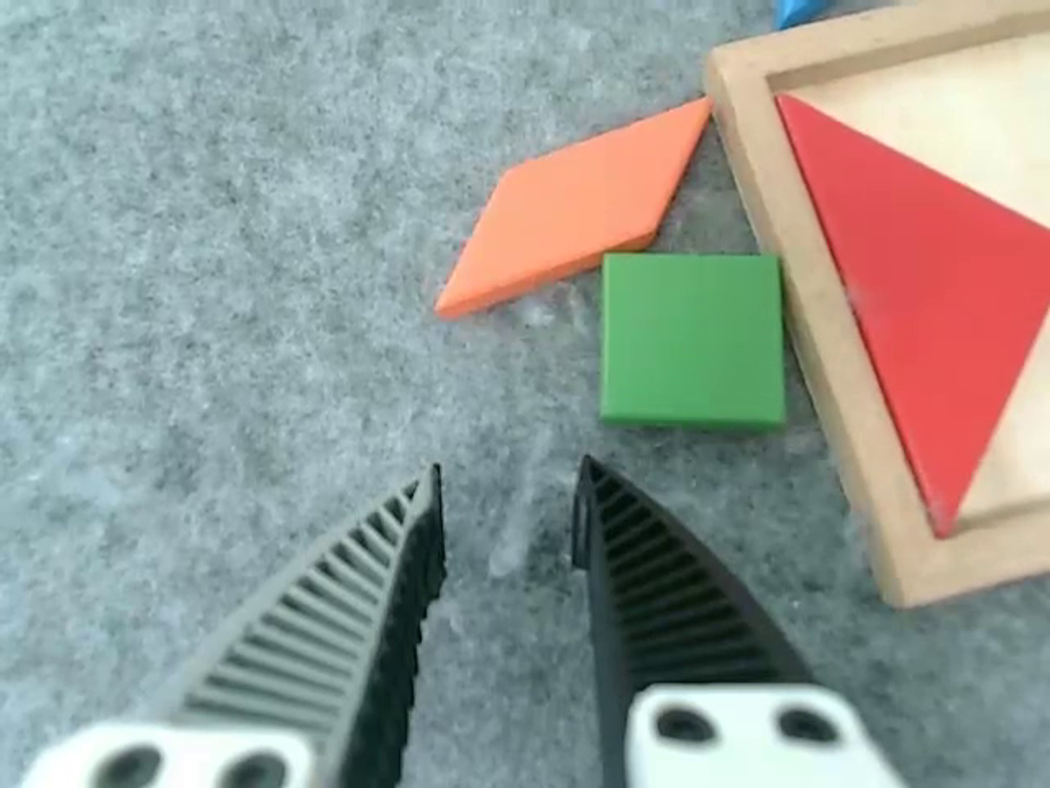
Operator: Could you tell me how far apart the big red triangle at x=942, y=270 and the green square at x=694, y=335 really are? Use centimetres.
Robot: They're about 5.2 centimetres apart.
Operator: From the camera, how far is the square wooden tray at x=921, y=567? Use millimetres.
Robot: Its depth is about 141 millimetres.
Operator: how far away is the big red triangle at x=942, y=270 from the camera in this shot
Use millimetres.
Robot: 150 millimetres from the camera.
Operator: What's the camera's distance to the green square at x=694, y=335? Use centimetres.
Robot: Estimated at 14.6 centimetres.
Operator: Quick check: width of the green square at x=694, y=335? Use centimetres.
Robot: Roughly 3.5 centimetres.
